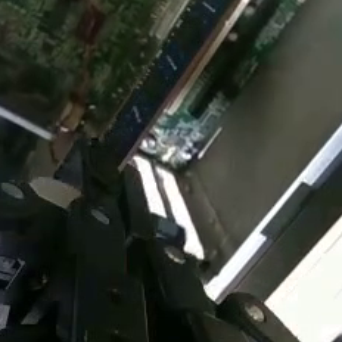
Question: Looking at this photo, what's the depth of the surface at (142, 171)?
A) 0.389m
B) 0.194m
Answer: A

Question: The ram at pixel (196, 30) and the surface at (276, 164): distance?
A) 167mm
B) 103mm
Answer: A

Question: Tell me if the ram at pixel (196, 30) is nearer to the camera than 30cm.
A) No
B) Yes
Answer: B

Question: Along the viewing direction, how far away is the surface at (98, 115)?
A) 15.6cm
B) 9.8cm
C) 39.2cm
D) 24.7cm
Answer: C

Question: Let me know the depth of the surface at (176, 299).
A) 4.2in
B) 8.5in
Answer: A

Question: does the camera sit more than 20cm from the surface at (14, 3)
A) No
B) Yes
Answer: B

